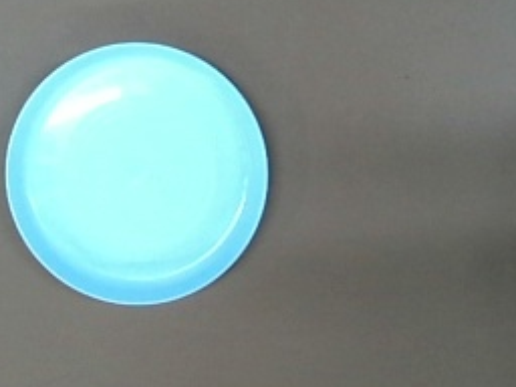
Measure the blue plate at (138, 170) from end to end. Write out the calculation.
Physical size ~ 18.4 cm
Edges: (137, 43), (137, 303)
Size in pixels = 303 - 43 = 260 px
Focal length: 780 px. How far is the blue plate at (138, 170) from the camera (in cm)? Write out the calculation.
Depth = focal length * physical size / size in pixels = 780 * 18.4 / 260 = 55.2 cm
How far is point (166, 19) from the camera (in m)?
0.559
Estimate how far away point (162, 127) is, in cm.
55.8
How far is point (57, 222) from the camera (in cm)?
56.4
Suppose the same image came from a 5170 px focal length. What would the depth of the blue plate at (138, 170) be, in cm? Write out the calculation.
Depth = focal length * physical size / size in pixels = 5170 * 18.4 / 260 = 365.9 cm
